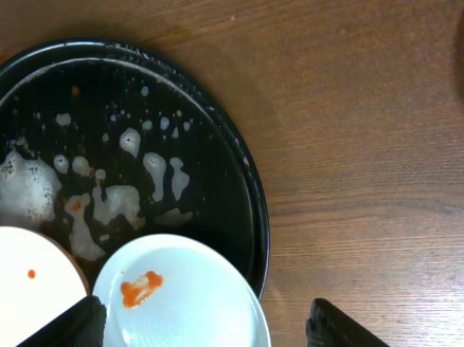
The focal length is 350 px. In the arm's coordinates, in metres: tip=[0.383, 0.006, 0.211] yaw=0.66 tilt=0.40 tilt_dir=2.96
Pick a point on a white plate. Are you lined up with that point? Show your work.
White plate: at (193, 336)
Where the gripper would land: (271, 196)
Gap right in the image ≈ -0.069 m
Gap up in the image ≈ -0.140 m
Image right, in the arm's axes = (cos(yaw), sin(yaw)) = (cos(0.66), sin(0.66)) = (0.790, 0.613)
Image up, in the arm's axes = (-sin(yaw), cos(yaw)) = (-0.613, 0.790)
Move = gap right * image right + gap up * image up = -0.069 * (0.790, 0.613) + (-0.140) * (-0.613, 0.790) = (0.031, -0.153) m
Goal = tip + move = (0.383, 0.006) + (0.031, -0.153) = (0.414, -0.147) m
Length of the move = sqrt(0.031^2 + (-0.153)^2) = 0.156 m
Lined up (within 0.02 m)? 0.156 >= 0.02, so no
